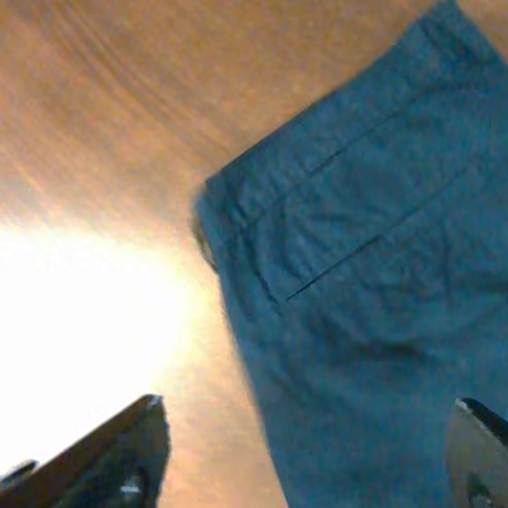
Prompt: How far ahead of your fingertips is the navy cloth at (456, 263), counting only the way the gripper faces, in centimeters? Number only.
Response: 17.8

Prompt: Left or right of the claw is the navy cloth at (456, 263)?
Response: right

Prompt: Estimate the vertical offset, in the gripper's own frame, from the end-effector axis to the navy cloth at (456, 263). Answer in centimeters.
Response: down: 5.0

